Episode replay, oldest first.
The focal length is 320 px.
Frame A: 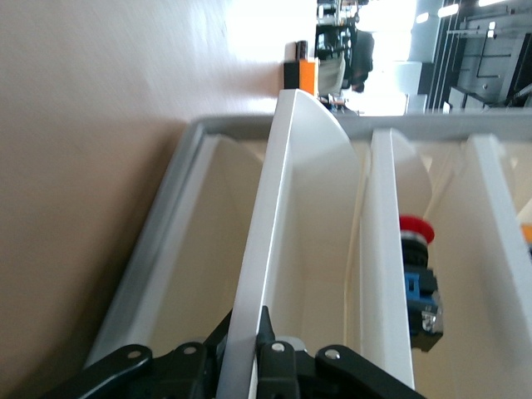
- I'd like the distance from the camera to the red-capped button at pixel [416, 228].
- ~211 mm
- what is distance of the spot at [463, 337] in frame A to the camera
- ~200 mm
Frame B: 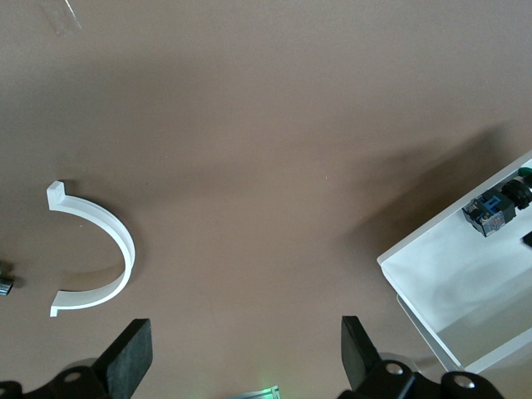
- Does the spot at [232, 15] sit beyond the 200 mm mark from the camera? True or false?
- true
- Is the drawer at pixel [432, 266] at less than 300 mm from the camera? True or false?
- false
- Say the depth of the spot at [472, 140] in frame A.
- ~227 mm
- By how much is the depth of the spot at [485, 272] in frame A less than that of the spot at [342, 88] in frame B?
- 168 mm
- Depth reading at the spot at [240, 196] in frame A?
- ~285 mm
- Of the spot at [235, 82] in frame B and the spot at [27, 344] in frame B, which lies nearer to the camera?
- the spot at [235, 82] in frame B
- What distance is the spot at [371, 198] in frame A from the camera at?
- ~208 mm
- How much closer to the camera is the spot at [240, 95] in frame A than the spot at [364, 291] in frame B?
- 126 mm
